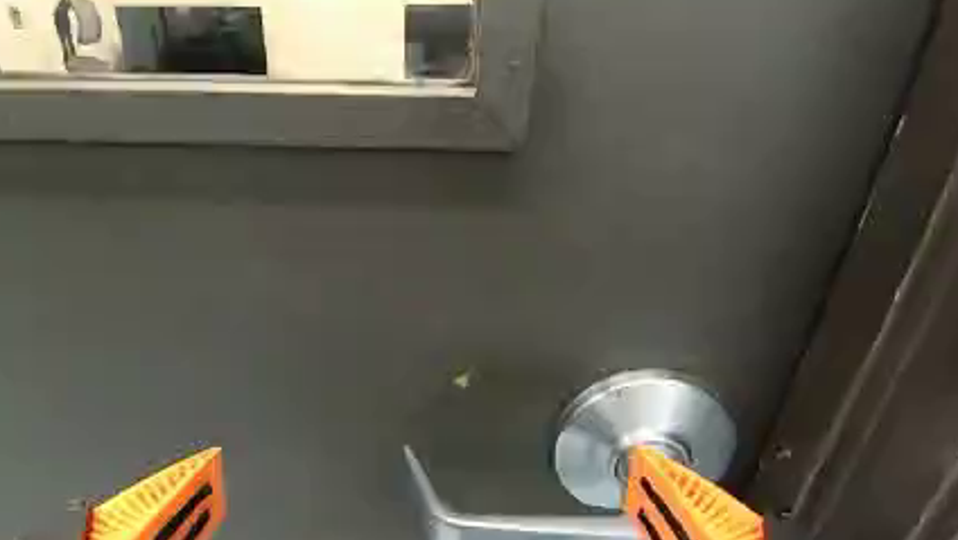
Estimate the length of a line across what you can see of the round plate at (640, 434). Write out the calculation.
Physical span ≈ 8.2 cm
Opposite edges: (554, 458), (724, 411)
Span in pixels = √((724 - 554)² + (458 - 411)²) = 176 px
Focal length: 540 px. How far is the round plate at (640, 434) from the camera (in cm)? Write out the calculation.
Distance from the camera = focal length × physical span / span in pixels = 540 × 8.2 / 176 = 25.2 cm
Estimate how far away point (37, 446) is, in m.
0.299
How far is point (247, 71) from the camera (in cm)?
20.8
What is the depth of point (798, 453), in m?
0.239
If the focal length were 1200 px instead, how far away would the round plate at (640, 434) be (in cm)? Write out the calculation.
Distance from the camera = focal length × physical span / span in pixels = 1200 × 8.2 / 176 = 55.9 cm
